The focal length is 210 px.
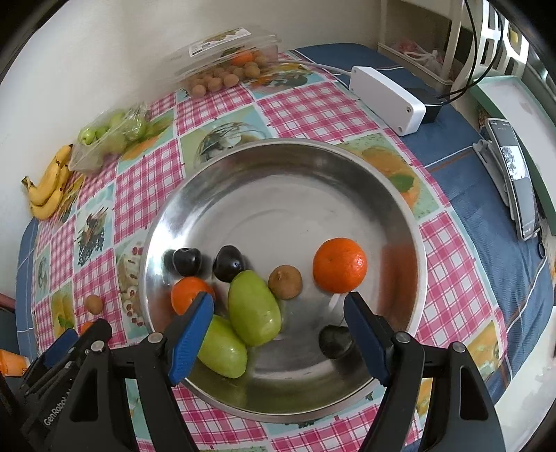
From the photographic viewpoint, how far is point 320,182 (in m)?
0.19

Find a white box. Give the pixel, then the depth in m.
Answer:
(386, 99), 0.195 m

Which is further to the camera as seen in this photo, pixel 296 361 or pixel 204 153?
pixel 204 153

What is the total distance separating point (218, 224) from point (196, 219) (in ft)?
0.08

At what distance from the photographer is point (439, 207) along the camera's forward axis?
170mm

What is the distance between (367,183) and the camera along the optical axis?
16.5cm

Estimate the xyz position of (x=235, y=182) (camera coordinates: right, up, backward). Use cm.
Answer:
(-4.1, 5.6, -20.4)

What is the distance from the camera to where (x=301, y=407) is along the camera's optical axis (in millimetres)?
112

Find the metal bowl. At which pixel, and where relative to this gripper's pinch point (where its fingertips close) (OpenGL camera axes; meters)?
(278,209), offset (0.000, 0.064, -0.067)

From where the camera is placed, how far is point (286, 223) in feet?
0.63

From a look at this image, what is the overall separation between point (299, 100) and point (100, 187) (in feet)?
1.13

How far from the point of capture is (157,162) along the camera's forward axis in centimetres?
25.1

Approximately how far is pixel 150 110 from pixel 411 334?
0.49 meters

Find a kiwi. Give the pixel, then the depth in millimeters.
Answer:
(285, 282), 152 millimeters

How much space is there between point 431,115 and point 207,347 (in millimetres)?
365

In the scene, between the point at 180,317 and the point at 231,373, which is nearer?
the point at 180,317

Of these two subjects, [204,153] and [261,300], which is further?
[204,153]

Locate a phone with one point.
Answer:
(518,181)

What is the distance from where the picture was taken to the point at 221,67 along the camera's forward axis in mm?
249

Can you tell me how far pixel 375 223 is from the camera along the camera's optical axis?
6.62 inches

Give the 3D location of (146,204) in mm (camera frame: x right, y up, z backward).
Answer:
(-164, 43, -231)
